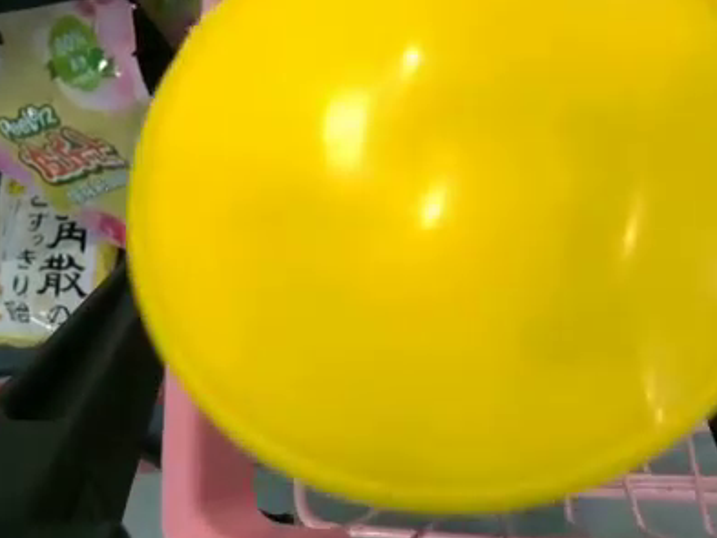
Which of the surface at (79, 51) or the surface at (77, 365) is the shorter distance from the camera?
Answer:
Should be the surface at (77, 365).
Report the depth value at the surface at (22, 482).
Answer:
It's about 6.9 cm away.
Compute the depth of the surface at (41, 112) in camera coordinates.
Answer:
Estimated at 31.8 cm.
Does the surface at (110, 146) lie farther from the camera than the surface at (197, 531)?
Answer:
yep
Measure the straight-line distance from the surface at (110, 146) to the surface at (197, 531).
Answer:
Just about 23.0 cm.
